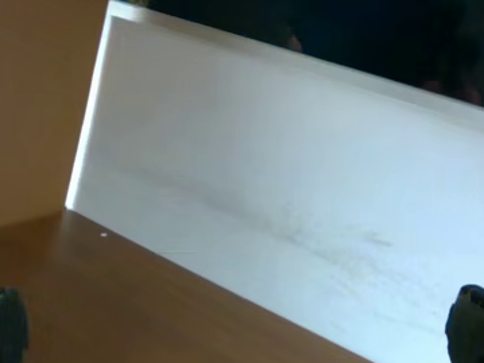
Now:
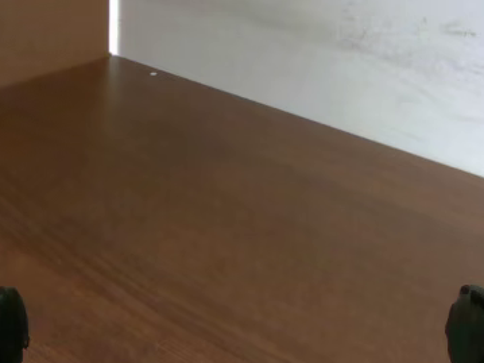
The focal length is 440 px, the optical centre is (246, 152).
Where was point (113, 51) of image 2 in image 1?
[69, 206]
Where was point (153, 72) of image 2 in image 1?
[104, 232]
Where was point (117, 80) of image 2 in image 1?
[67, 239]
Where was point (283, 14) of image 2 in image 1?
[230, 200]
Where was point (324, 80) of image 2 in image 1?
[261, 263]
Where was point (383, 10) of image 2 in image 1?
[315, 212]
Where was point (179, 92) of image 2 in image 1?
[126, 258]
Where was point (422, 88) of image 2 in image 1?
[346, 284]
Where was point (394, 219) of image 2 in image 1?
out of view
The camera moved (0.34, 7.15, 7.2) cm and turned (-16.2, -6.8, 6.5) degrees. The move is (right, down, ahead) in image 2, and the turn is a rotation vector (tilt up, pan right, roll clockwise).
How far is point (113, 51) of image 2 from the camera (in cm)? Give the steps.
In image 1: (69, 206)
Lens distortion: small
With the camera's turn undone = (69, 206) rotated by (16.2, 6.8, -6.5) degrees = (127, 97)
Shift in y = 97 - 51 = 46 px
Pixels from centre = 97 - 152 = -55 px
Depth = (focal length * move down - pixels from centre * move ahead) / shift = (440 * 7.15 - (-55) * 7.2) / 46 = (3146 - (-396)) / 46 = 3542 / 46 = 77.0 cm
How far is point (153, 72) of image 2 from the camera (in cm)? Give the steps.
In image 1: (104, 232)
Lens distortion: small
With the camera's turn undone = (104, 232) rotated by (16.2, 6.8, -6.5) degrees = (164, 118)
Shift in y = 118 - 72 = 46 px
Pixels from centre = 118 - 152 = -34 px
Depth = (focal length * move down - pixels from centre * move ahead) / shift = (440 * 7.15 - (-34) * 7.2) / 46 = (3146 - (-244.8)) / 46 = 3390.8 / 46 = 73.7 cm
